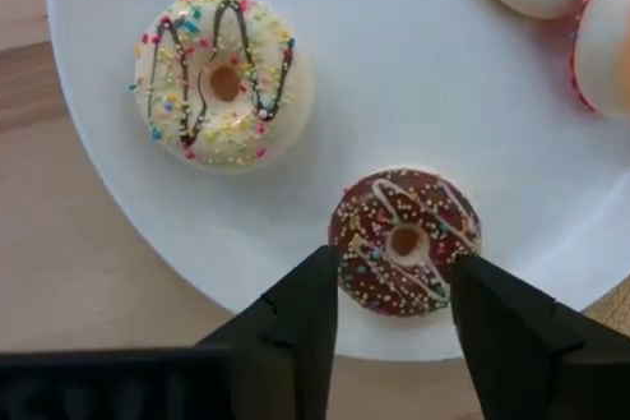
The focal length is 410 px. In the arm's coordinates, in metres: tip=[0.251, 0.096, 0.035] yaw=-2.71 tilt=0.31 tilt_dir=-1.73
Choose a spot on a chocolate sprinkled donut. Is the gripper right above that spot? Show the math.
Chocolate sprinkled donut: pixel (404, 222)
Spot straight below the gripper: (391, 257)
Error right in the image: about 0.004 m
Error up in the image: about 0.010 m
Image right, in the arm's axes = (cos(yaw), sin(yaw)) = (cos(-2.71), sin(-2.71)) = (-0.908, -0.418)
Image up, in the arm's axes = (-sin(yaw), cos(yaw)) = (0.418, -0.908)
Move = error right * image right + error up * image up = 0.004 * (-0.908, -0.418) + 0.010 * (0.418, -0.908) = (0.001, -0.011) m
Target = tip + move = (0.251, 0.096) + (0.001, -0.011) = (0.252, 0.085) m
Distance to move = sqrt(0.001^2 + (-0.011)^2) = 0.011 m
Lined up (within 0.02 m)? 0.011 < 0.02, so yes
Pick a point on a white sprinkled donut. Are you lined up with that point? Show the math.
White sprinkled donut: pixel (221, 87)
Spot straight below the gripper: (391, 257)
Error right in the image: about -0.046 m
Error up in the image: about 0.048 m
Image right, in the arm's axes = (cos(yaw), sin(yaw)) = (cos(-2.71), sin(-2.71)) = (-0.908, -0.418)
Image up, in the arm's axes = (-sin(yaw), cos(yaw)) = (0.418, -0.908)
Move = error right * image right + error up * image up = -0.046 * (-0.908, -0.418) + 0.048 * (0.418, -0.908) = (0.062, -0.024) m
Target = tip + move = (0.251, 0.096) + (0.062, -0.024) = (0.313, 0.072) m
Distance to move = sqrt(0.062^2 + (-0.024)^2) = 0.066 m
Lined up (within 0.02 m)? 0.066 >= 0.02, so no
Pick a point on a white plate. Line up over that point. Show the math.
White plate: pixel (444, 98)
Spot straight below the gripper: (391, 257)
Error right in the image: about 0.022 m
Error up in the image: about 0.047 m
Image right, in the arm's axes = (cos(yaw), sin(yaw)) = (cos(-2.71), sin(-2.71)) = (-0.908, -0.418)
Image up, in the arm's axes = (-sin(yaw), cos(yaw)) = (0.418, -0.908)
Move = error right * image right + error up * image up = 0.022 * (-0.908, -0.418) + 0.047 * (0.418, -0.908) = (0.000, -0.052) m
Target = tip + move = (0.251, 0.096) + (0.000, -0.052) = (0.251, 0.044) m
Distance to move = sqrt(0.000^2 + (-0.052)^2) = 0.052 m
Lined up before moving (within 0.02 m)? 0.052 >= 0.02, so no
